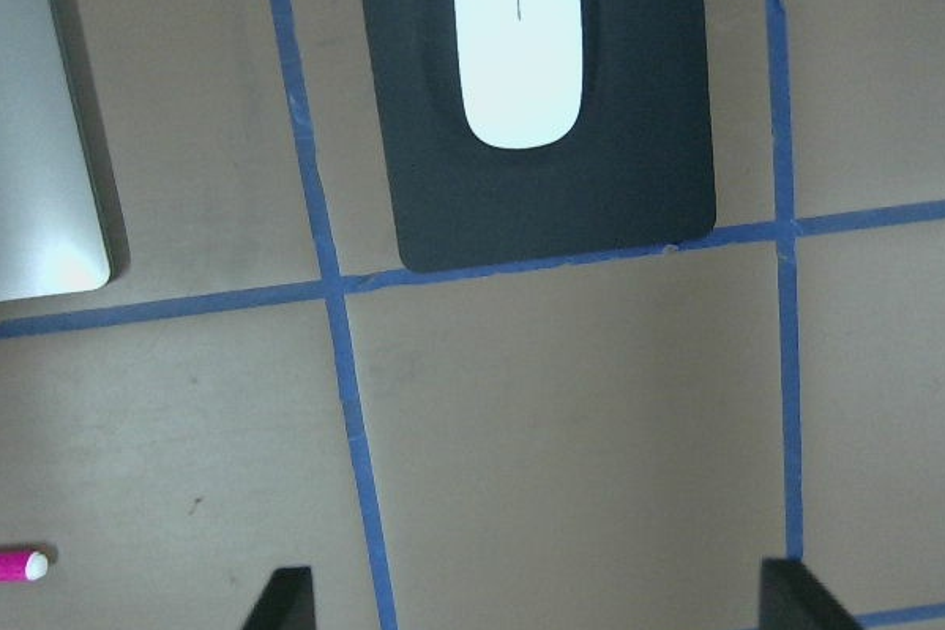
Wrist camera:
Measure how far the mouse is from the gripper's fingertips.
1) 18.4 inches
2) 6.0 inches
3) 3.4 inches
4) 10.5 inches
4)
